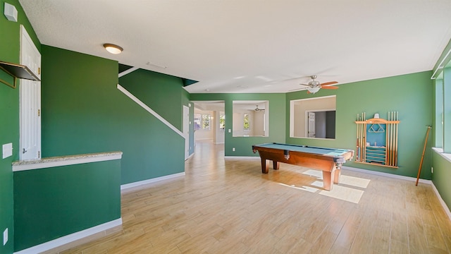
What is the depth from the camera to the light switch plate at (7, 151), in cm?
160.3
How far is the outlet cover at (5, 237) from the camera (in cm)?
156.1
